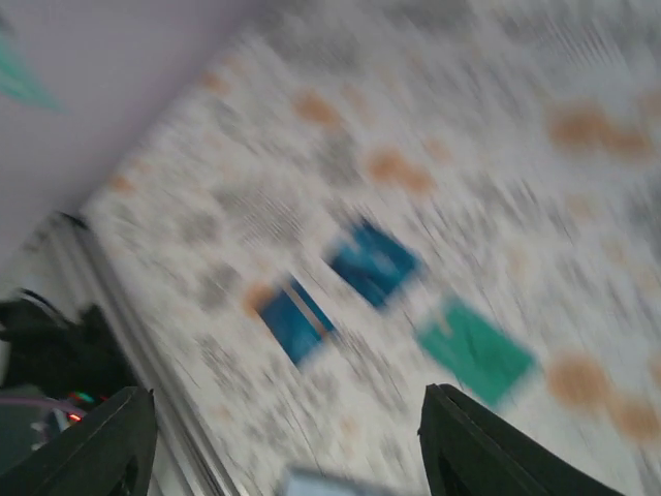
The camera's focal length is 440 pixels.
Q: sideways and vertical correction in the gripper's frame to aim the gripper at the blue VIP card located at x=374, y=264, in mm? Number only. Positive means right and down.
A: [+77, +122]
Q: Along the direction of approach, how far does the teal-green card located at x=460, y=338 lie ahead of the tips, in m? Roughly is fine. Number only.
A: 0.23
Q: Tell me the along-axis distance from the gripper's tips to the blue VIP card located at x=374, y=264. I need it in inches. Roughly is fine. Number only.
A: 12
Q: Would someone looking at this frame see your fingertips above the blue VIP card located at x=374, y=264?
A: no
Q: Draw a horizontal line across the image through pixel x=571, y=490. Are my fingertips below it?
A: no
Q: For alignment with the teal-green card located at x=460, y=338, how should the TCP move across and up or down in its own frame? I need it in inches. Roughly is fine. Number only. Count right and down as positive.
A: [+5, +6]
